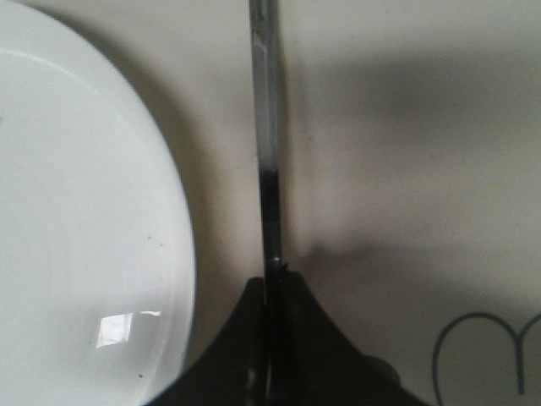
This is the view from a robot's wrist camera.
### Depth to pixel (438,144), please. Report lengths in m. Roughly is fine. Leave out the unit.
0.13

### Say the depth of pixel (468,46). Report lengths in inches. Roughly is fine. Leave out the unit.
5

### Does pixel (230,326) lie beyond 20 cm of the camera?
No.

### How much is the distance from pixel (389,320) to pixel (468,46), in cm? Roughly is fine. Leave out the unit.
9

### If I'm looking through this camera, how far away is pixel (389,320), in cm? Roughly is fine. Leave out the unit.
13

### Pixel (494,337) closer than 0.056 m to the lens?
No.

